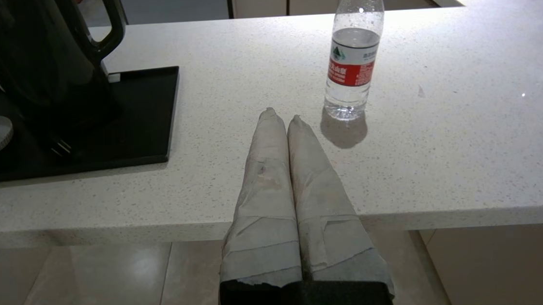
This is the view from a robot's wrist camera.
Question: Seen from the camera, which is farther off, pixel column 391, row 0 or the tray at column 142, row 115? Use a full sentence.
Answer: Of pixel column 391, row 0 and the tray at column 142, row 115, the one sitting further away is pixel column 391, row 0.

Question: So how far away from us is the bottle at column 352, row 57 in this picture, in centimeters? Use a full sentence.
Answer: The bottle at column 352, row 57 lies at roughly 40.0 cm from the camera.

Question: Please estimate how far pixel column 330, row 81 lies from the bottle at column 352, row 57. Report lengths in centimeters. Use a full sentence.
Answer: As the crow flies, pixel column 330, row 81 to the bottle at column 352, row 57 is 5.0 cm.

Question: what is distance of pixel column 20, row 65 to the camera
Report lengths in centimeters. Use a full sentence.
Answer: The depth of pixel column 20, row 65 is 37.9 cm.

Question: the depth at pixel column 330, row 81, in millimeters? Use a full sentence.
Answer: Measured from the camera, pixel column 330, row 81 is 440 mm away.

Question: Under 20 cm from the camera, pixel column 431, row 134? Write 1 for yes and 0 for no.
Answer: 0

